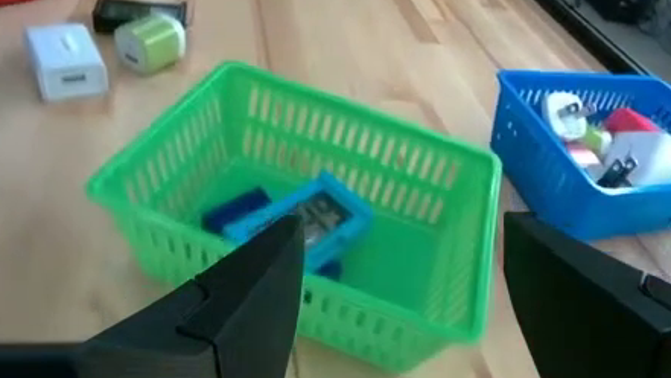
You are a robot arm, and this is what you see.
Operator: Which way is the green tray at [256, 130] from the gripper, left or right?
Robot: Going by the photo, left.
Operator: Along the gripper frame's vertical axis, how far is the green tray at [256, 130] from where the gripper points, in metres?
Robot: Move 0.028 metres down.
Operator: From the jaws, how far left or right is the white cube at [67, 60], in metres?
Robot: Something like 0.186 metres left.
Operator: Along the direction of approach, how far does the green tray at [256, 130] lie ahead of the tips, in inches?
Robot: Still 6.6 inches.
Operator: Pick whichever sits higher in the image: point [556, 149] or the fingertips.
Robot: Point [556, 149] is higher in the image.
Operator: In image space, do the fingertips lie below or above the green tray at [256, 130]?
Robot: In the picture, the fingertips are below the green tray at [256, 130].
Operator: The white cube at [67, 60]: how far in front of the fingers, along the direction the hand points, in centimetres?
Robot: 19.2 centimetres ahead.
